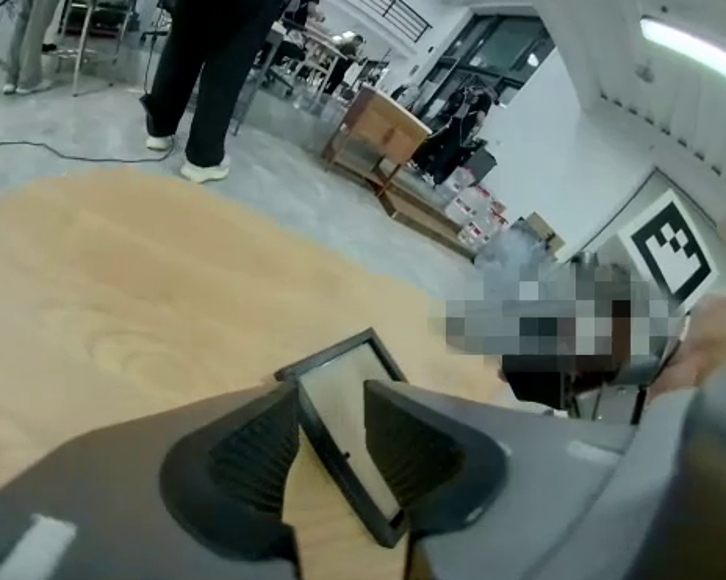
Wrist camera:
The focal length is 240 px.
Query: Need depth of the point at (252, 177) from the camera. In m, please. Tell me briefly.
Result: Approximately 1.13 m.
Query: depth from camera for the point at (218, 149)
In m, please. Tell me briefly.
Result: Roughly 0.82 m from the viewpoint.
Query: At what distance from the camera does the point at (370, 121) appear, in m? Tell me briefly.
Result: 1.54 m from the camera.
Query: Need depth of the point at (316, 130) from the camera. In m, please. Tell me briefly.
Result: The camera is 1.82 m from the point at (316, 130).
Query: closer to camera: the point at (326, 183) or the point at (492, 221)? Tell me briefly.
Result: The point at (326, 183) is closer to the camera.
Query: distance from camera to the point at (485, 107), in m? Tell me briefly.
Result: It's about 2.28 m away.
